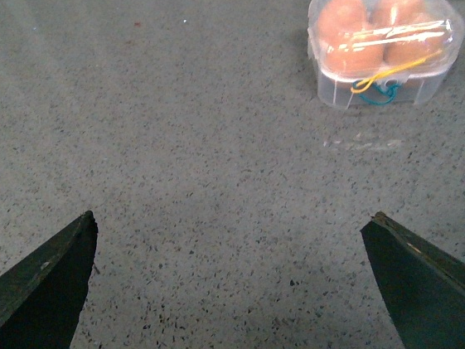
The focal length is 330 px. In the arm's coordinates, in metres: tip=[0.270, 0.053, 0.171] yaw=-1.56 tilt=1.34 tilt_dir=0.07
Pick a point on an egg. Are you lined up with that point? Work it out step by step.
Egg: at (401, 4)
Going straight down, the gripper lands at: (259, 339)
Error right in the picture ≈ 0.148 m
Error up in the picture ≈ 0.219 m
Picture right, in the arm's axes = (cos(yaw), sin(yaw)) = (cos(-1.56), sin(-1.56)) = (0.011, -1.000)
Picture up, in the arm's axes = (-sin(yaw), cos(yaw)) = (1.000, 0.011)
Move = error right × picture right + error up × picture up = 0.148 × (0.011, -1.000) + 0.219 × (1.000, 0.011) = (0.221, -0.146) m
New position = tip + move = (0.270, 0.053) + (0.221, -0.146) = (0.491, -0.093) m
Distance to move = √(0.221² + (-0.146)²) = 0.265 m
Lined up (within 0.02 m)? 0.265 ≥ 0.02, so no
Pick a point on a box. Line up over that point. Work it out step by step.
Box: at (386, 34)
Going straight down, the gripper lands at: (259, 339)
Error right in the picture ≈ 0.122 m
Error up in the picture ≈ 0.180 m
Picture right, in the arm's axes = (cos(yaw), sin(yaw)) = (cos(-1.56), sin(-1.56)) = (0.011, -1.000)
Picture up, in the arm's axes = (-sin(yaw), cos(yaw)) = (1.000, 0.011)
Move = error right × picture right + error up × picture up = 0.122 × (0.011, -1.000) + 0.180 × (1.000, 0.011) = (0.181, -0.120) m
New position = tip + move = (0.270, 0.053) + (0.181, -0.120) = (0.451, -0.067) m
Distance to move = √(0.181² + (-0.120)²) = 0.217 m
Lined up to begin with (within 0.02 m)? 0.217 ≥ 0.02, so no
